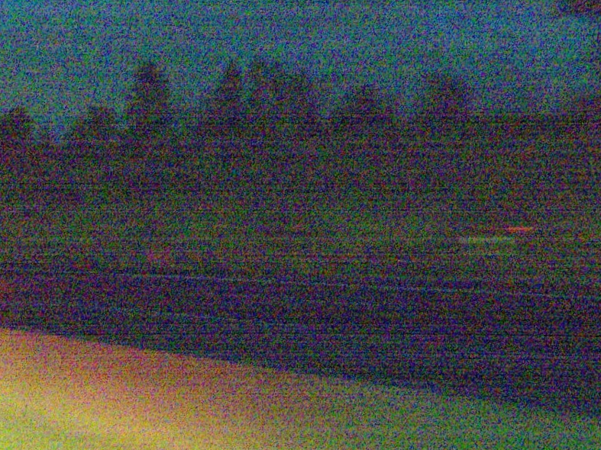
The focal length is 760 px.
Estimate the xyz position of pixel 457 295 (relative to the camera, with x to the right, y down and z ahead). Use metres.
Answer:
(3.60, 1.59, 17.70)

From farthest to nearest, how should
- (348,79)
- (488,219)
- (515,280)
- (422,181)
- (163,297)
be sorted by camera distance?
(348,79)
(422,181)
(488,219)
(515,280)
(163,297)

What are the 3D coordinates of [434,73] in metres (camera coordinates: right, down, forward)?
(8.91, -9.86, 51.33)

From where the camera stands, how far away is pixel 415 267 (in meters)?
26.9

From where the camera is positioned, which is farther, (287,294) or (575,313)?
(287,294)

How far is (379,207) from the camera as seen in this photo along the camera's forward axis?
1260 inches

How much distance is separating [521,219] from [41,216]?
3200 centimetres

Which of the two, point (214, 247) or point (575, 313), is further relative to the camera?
point (214, 247)

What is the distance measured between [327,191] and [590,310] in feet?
72.2

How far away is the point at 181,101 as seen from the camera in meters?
74.1

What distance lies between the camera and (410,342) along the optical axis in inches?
412

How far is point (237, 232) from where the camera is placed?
35.0 metres

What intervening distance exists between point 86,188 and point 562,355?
133ft

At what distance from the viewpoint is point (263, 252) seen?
3264 cm

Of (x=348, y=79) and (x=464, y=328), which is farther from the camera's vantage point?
(x=348, y=79)

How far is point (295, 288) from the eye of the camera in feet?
66.9

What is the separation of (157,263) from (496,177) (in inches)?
572

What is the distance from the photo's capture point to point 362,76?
61660mm

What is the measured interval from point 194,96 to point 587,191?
50610 mm

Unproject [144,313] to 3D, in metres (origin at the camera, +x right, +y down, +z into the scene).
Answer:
(-3.04, 1.66, 14.74)

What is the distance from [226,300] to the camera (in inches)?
681

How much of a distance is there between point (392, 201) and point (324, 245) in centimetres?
360

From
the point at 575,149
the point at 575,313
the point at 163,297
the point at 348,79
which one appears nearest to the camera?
the point at 575,313
